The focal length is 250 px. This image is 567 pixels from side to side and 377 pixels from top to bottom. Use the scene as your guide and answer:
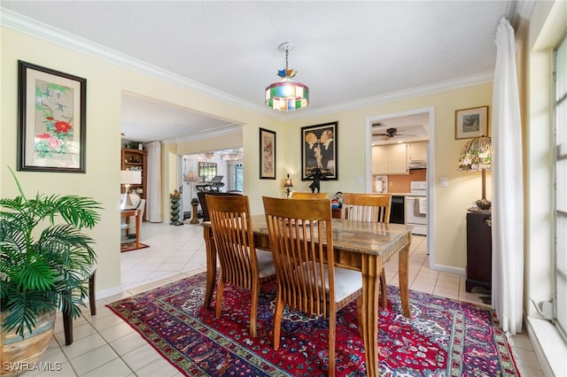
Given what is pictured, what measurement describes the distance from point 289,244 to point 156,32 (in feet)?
6.72

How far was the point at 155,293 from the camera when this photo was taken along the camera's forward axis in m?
2.42

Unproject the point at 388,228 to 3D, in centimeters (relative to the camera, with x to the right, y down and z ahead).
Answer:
(77, 30, 184)

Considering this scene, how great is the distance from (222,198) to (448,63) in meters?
2.68

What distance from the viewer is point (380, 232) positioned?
5.59 ft

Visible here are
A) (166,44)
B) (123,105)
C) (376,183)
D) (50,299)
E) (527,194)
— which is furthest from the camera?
(376,183)

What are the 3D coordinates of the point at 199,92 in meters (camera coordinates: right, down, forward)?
(-1.07, -1.23, 3.21)

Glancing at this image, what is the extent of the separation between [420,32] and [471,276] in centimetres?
228

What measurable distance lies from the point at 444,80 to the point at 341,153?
1593 millimetres

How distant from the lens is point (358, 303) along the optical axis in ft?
5.15

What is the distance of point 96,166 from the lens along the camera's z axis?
232cm

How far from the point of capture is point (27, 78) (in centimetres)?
196

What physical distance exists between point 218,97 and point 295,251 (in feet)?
9.01

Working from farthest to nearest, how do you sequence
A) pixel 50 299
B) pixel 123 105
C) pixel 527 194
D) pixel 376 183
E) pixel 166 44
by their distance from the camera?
pixel 376 183 > pixel 123 105 > pixel 166 44 > pixel 527 194 > pixel 50 299

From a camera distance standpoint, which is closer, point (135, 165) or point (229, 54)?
point (229, 54)

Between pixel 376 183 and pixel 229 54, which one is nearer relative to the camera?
pixel 229 54

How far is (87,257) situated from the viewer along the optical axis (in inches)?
65.9

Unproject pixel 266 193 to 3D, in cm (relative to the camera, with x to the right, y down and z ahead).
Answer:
(-30, 8, 432)

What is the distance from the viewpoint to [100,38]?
85.0 inches

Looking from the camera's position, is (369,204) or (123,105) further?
(123,105)

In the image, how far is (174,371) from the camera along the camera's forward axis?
4.59 feet

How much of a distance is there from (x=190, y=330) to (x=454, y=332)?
1854 millimetres

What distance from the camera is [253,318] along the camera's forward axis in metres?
1.69
